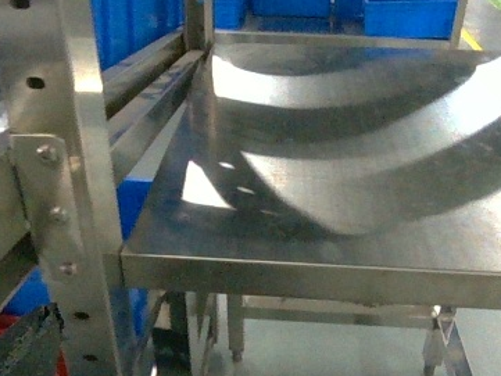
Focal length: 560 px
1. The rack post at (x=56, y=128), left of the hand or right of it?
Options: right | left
left
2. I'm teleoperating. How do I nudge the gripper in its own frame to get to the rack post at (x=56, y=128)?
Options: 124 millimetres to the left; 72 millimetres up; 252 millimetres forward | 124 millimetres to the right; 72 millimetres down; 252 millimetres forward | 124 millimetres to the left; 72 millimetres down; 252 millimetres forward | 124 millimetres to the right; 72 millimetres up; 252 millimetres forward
124 millimetres to the left; 72 millimetres down; 252 millimetres forward
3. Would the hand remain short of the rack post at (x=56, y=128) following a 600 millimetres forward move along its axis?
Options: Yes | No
No
